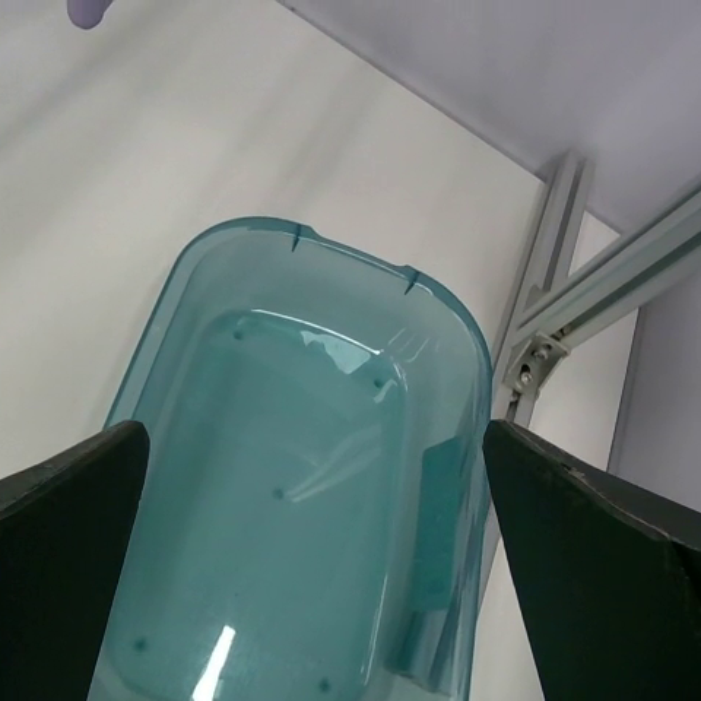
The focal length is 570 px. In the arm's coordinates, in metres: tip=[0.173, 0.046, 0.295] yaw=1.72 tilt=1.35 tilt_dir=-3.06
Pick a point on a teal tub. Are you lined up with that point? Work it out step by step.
Teal tub: at (307, 383)
Going straight down, the gripper lands at: (179, 564)
Gap right in the picture ≈ 0.087 m
Gap up in the picture ≈ 0.148 m
Picture right, in the arm's axes = (cos(yaw), sin(yaw)) = (cos(1.72), sin(1.72)) = (-0.149, 0.989)
Picture up, in the arm's axes = (-sin(yaw), cos(yaw)) = (-0.989, -0.149)
Move = gap right · picture right + gap up · picture up = 0.087 · (-0.149, 0.989) + 0.148 · (-0.989, -0.149) = (-0.159, 0.064) m
Target = tip + move = (0.173, 0.046) + (-0.159, 0.064) = (0.014, 0.110) m
Distance to move = √((-0.159)² + 0.064²) = 0.171 m
Lined up (within 0.02 m)? 0.171 ≥ 0.02, so no
